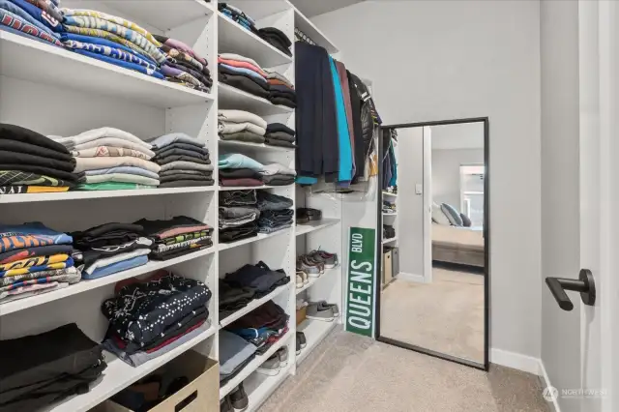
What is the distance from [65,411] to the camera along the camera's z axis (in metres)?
0.87

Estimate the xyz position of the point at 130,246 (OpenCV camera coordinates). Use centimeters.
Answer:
(-62, 14, 107)

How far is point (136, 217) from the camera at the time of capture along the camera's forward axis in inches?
56.2

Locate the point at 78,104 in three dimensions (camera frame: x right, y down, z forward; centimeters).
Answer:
(-90, -39, 121)

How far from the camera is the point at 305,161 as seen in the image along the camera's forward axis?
190 cm

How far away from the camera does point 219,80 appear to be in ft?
4.71

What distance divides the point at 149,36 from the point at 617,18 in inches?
49.5

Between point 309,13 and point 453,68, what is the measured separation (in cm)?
133

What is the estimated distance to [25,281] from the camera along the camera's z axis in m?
0.80

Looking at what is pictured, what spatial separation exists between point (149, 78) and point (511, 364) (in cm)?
260

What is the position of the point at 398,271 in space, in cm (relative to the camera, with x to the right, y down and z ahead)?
(71, 52, 246)

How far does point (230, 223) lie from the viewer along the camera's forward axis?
146 centimetres

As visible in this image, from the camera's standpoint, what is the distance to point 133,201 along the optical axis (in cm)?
142

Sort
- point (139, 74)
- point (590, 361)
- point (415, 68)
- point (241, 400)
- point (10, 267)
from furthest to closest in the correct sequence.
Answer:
point (415, 68)
point (241, 400)
point (139, 74)
point (10, 267)
point (590, 361)

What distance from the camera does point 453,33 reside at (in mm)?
2160

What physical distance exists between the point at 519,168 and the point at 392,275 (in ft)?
3.80

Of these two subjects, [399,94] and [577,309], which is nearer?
[577,309]

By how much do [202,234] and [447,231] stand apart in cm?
172

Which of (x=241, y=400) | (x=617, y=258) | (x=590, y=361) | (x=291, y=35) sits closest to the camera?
(x=617, y=258)

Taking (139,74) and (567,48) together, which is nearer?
(139,74)

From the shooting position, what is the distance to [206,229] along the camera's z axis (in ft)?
4.36

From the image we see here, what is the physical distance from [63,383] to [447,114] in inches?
95.8
